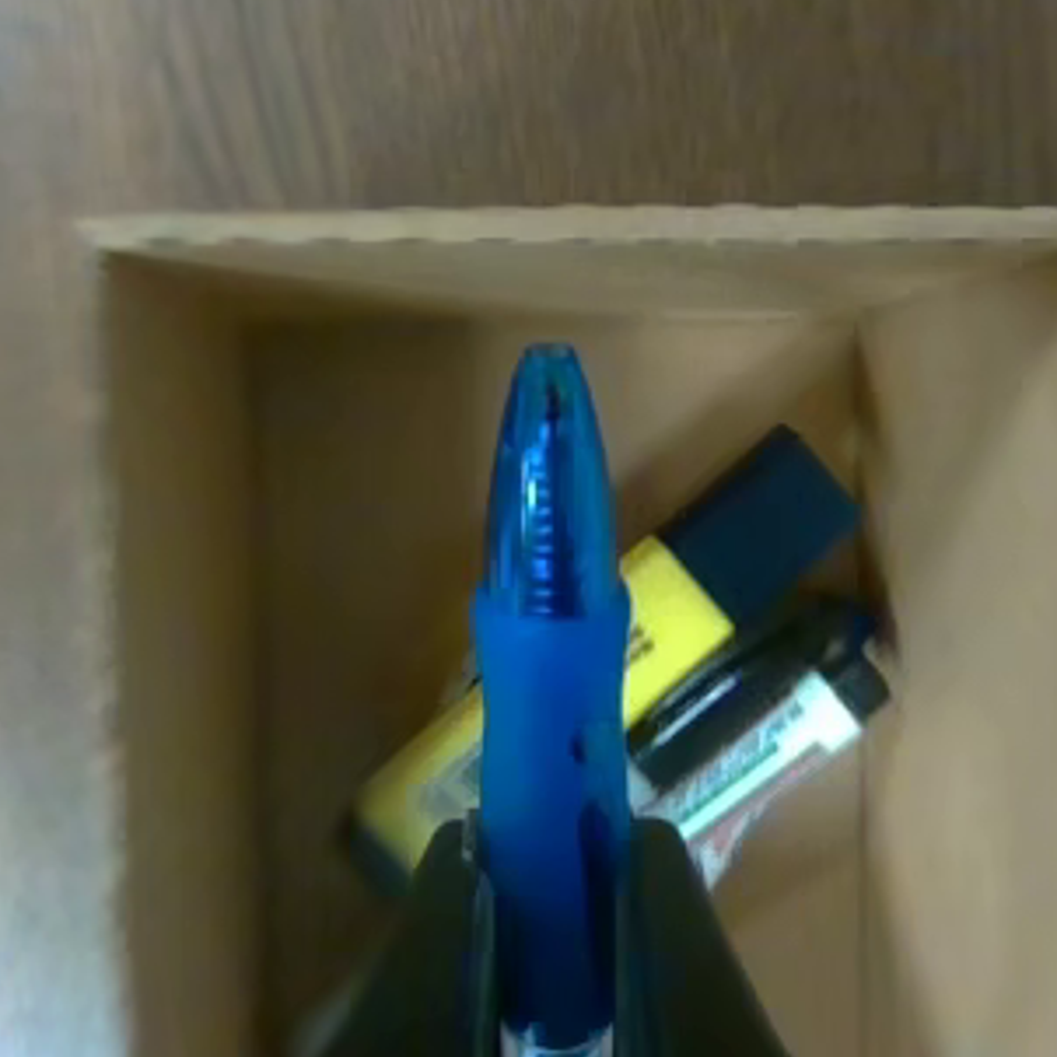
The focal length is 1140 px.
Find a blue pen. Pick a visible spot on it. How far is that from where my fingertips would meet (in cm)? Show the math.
Where the fingertips would meet: at (561, 875), depth ≈ 9.5 cm
Blue pen: at (554, 596), depth ≈ 8.4 cm
Ahead = object depth - fingertip depth = 8.4 - 9.5 = -1.1 cm
Right of the fingertips ≈ 0.0 cm
Down from the fingertips ≈ -2.5 cm
Straight-line distance = √(ahead² + right² + down²) = √((-1.1)² + 0.0² + (-2.5)²) = 2.7 cm
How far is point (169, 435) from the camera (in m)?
0.168
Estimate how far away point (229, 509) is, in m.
0.212
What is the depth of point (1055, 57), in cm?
24.9
